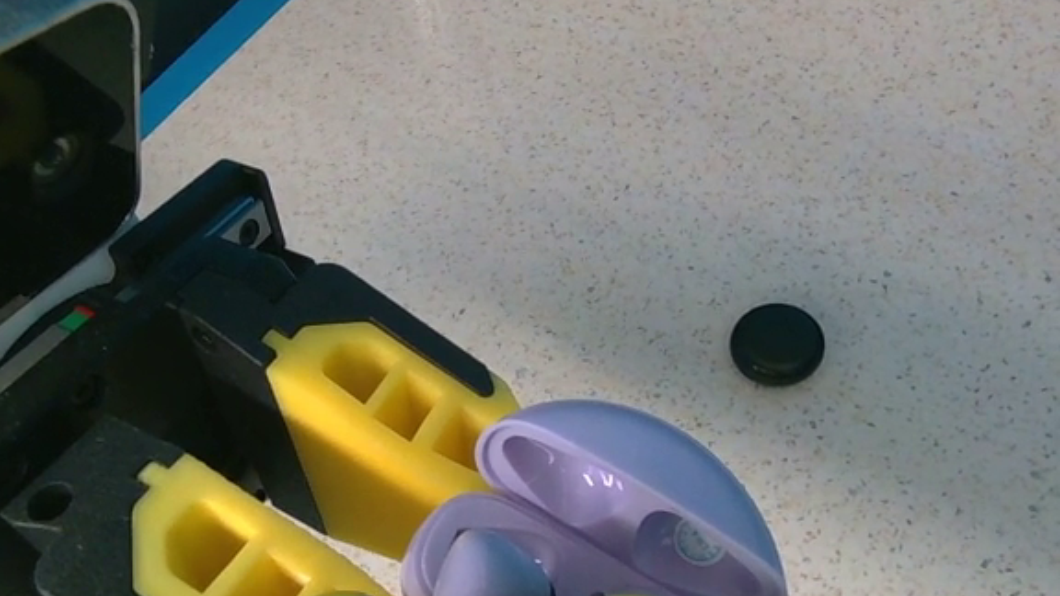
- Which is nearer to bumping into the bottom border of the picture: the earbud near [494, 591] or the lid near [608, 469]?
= the earbud
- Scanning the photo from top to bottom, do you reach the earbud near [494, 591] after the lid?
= yes
